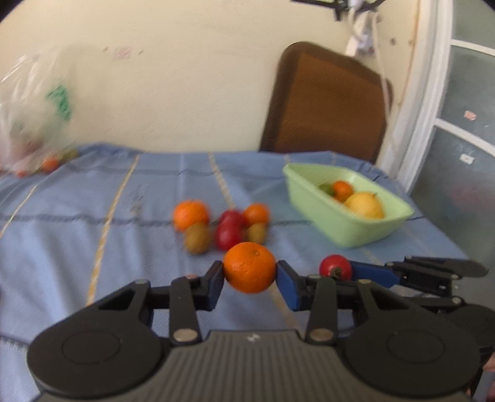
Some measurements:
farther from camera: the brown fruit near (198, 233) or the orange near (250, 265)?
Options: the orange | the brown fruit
the brown fruit

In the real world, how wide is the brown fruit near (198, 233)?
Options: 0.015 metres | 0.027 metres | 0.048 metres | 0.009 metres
0.027 metres

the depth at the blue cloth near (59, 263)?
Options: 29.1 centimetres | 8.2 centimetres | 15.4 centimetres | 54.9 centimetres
15.4 centimetres

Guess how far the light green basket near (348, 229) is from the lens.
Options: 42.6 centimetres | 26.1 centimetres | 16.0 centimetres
26.1 centimetres

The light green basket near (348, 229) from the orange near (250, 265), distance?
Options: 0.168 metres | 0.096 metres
0.168 metres

